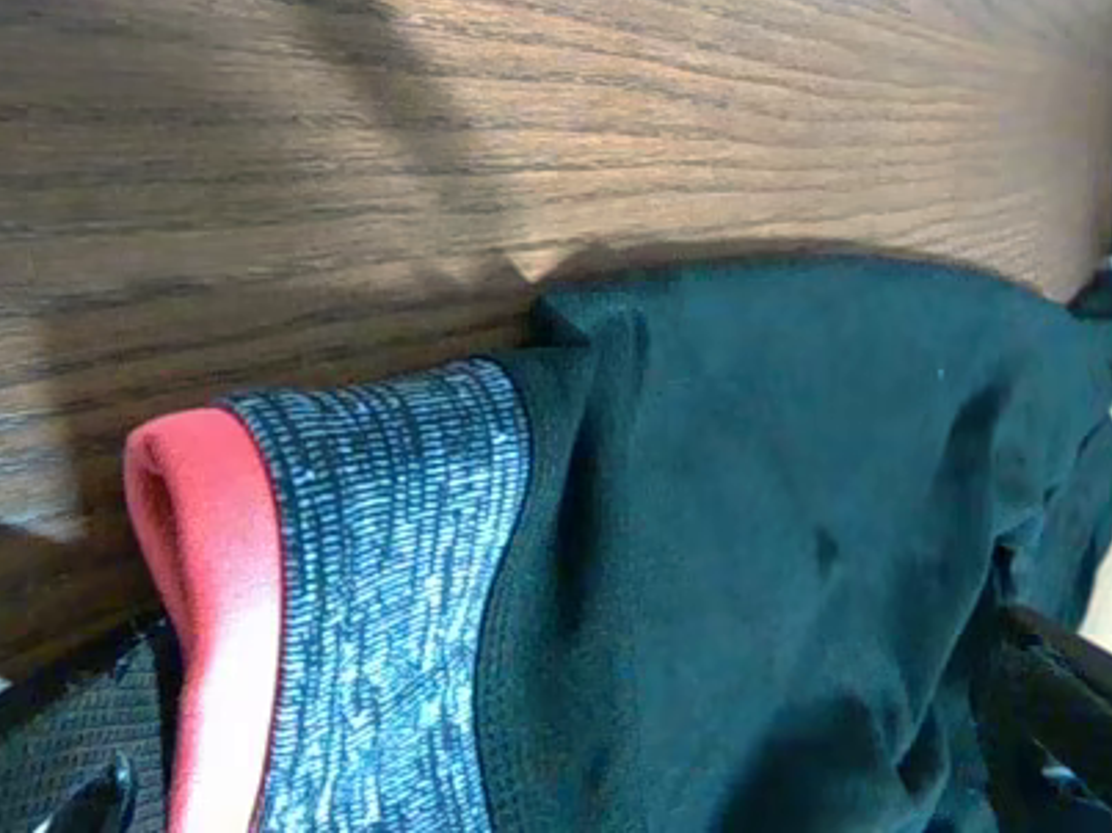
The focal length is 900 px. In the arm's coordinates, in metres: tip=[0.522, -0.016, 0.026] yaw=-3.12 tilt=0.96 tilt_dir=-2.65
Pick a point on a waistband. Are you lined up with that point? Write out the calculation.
Waistband: at (376, 586)
Going straight down, the gripper lands at: (448, 617)
Offset right in the picture ≈ -0.011 m
Offset up in the picture ≈ 0.006 m
Picture right, in the arm's axes = (cos(yaw), sin(yaw)) = (cos(-3.12), sin(-3.12)) = (-1.000, -0.022)
Picture up, in the arm's axes = (-sin(yaw), cos(yaw)) = (0.022, -1.000)
Move = offset right · picture right + offset up · picture up = -0.011 · (-1.000, -0.022) + 0.006 · (0.022, -1.000) = (0.011, -0.006) m
Goal = tip + move = (0.522, -0.016) + (0.011, -0.006) = (0.533, -0.022) m
Distance to move = √(0.011² + (-0.006)²) = 0.013 m
Lined up (within 0.02 m)? 0.013 < 0.02, so yes
